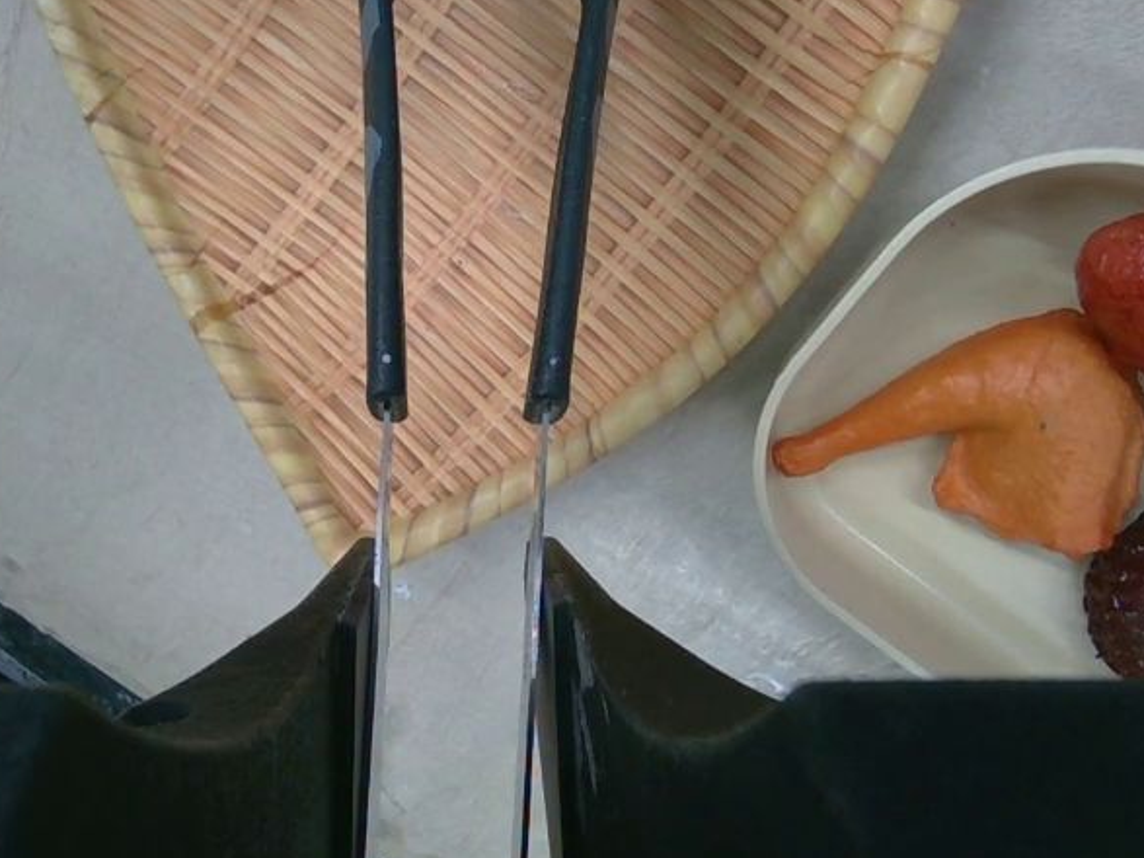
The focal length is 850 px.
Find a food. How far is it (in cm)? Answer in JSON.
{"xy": [1035, 404], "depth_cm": 16.8}
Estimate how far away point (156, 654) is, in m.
0.301
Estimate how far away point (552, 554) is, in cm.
13.1
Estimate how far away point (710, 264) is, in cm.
19.3
